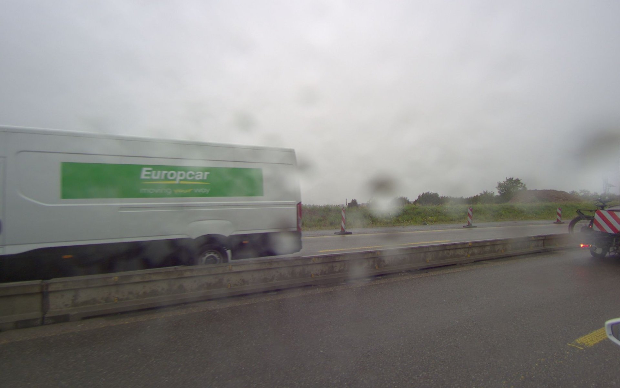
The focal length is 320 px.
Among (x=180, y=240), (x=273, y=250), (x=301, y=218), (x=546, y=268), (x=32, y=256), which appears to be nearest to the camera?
(x=32, y=256)

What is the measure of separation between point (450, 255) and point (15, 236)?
828cm

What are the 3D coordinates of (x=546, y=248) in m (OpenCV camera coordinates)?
(5.80, 1.24, 7.87)

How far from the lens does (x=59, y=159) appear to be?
4852 mm

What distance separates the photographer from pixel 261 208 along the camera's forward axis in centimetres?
648

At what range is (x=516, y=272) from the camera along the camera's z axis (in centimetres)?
811

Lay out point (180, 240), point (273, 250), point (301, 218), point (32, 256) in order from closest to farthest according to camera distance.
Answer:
1. point (32, 256)
2. point (180, 240)
3. point (273, 250)
4. point (301, 218)

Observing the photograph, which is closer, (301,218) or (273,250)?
(273,250)

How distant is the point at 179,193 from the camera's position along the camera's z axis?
18.9 feet

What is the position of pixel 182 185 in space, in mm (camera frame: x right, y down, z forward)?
(-2349, -197, 5748)

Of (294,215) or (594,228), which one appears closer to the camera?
(294,215)

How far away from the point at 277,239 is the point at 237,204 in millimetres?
1068

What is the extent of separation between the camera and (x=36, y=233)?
4679mm

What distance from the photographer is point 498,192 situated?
63.9ft

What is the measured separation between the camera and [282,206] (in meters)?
6.69

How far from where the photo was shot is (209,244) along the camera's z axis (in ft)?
19.5

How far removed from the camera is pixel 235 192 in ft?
20.5

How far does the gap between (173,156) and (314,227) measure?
3196 mm

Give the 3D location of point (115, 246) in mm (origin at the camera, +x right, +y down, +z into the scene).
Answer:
(-3217, 781, 5185)

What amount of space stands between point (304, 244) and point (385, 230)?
9.80 m

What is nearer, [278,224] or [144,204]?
[144,204]

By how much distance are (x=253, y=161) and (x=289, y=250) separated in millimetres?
1903

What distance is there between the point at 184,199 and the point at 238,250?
1.37 metres
